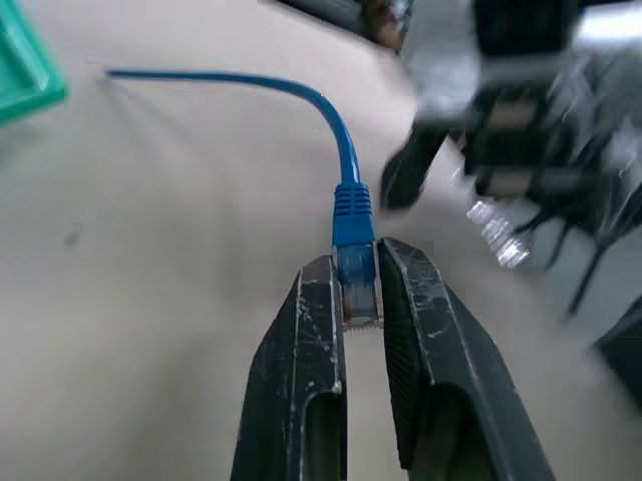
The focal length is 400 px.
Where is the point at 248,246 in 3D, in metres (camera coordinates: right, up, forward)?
(-0.033, -0.002, 0.180)

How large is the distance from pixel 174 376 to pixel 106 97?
18.0cm

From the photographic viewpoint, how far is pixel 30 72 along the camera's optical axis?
0.15 meters

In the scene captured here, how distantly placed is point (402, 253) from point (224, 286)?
0.09 metres

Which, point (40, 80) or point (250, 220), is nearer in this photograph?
point (40, 80)

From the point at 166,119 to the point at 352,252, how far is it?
185 mm

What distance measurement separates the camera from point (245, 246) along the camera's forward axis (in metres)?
0.18

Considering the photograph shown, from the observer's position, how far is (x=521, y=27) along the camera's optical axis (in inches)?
6.38

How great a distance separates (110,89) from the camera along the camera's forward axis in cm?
23.0

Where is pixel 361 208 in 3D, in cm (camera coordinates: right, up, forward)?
(1.1, 0.9, 10.3)

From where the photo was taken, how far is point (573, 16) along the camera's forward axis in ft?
0.51

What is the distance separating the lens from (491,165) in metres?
0.19

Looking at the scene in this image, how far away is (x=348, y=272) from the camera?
0.305 ft

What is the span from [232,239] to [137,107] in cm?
11.4

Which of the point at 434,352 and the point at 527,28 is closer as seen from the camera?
the point at 434,352

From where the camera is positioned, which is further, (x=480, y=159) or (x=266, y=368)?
(x=480, y=159)

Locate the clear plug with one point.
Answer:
(357, 290)

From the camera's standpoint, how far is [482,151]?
186 mm
